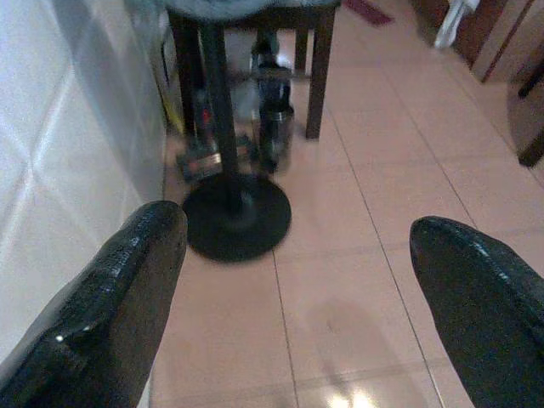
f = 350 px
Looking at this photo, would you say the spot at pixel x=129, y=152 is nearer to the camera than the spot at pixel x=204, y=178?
Yes
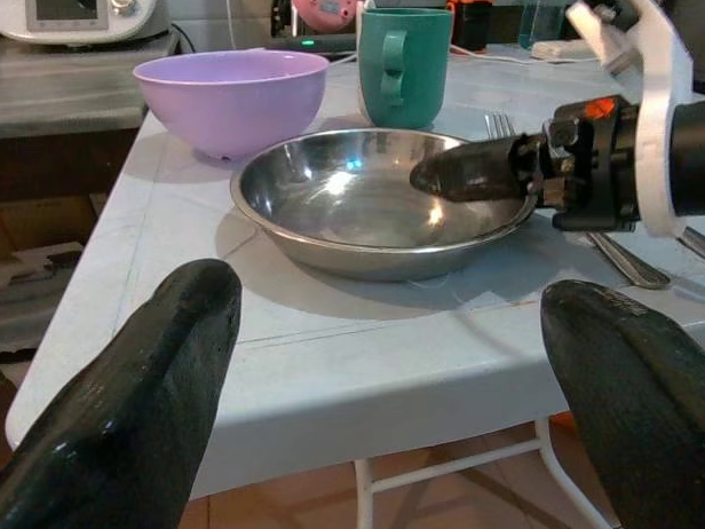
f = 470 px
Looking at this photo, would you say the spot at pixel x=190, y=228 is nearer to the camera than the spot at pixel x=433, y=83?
Yes
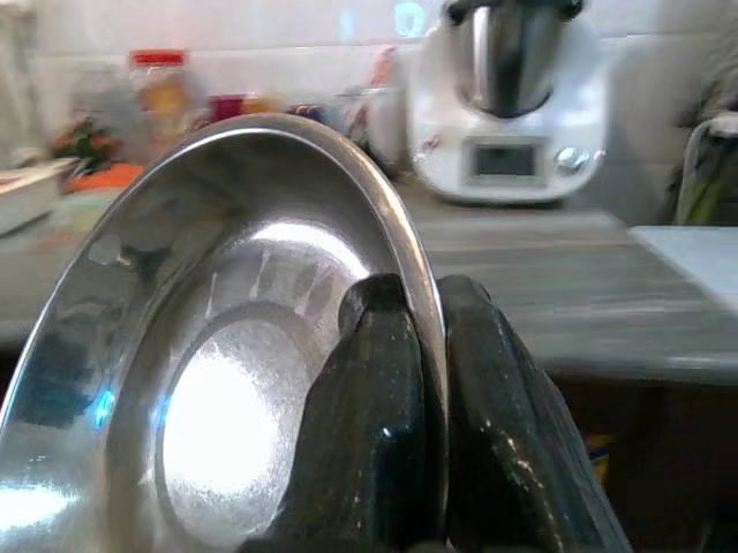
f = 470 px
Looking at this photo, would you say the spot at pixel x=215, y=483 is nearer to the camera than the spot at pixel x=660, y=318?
Yes
